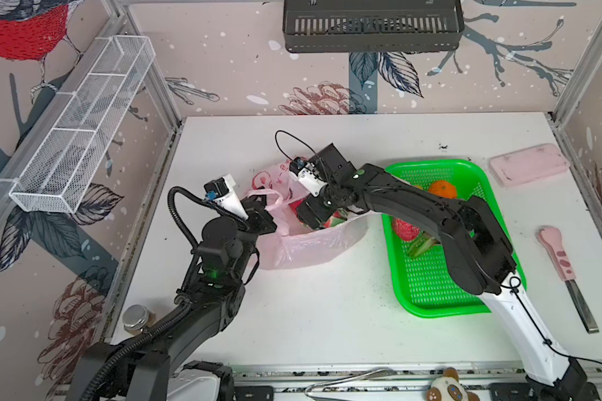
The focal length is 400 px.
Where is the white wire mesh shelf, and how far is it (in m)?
(64, 169), 0.727 m
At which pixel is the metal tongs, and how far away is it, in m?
(316, 391), 0.774 m
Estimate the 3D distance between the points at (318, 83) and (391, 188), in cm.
60.4
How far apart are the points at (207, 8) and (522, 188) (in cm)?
95.0
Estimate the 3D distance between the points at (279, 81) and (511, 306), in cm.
86.1
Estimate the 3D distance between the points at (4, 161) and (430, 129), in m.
1.003
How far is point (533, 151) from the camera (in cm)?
113.3
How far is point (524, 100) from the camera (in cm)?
124.8
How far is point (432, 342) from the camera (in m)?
0.820
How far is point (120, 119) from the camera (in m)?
0.815
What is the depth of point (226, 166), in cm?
114.8
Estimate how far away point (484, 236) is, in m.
0.632
